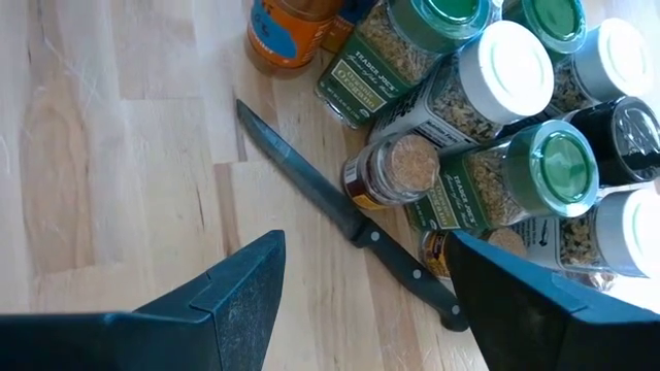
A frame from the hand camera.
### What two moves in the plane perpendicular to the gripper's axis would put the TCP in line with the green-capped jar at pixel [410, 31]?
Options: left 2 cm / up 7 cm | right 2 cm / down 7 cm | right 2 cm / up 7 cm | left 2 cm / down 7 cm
right 2 cm / up 7 cm

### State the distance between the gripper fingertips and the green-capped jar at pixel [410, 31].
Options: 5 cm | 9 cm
9 cm

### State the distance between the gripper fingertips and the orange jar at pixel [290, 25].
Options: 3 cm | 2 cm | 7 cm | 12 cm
12 cm

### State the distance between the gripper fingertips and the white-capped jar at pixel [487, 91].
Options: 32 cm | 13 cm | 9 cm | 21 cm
9 cm

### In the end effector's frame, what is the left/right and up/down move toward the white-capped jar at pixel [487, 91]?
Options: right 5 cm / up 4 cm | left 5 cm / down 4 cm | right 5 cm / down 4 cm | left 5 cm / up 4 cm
right 5 cm / up 4 cm

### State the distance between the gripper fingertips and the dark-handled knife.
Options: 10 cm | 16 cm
10 cm

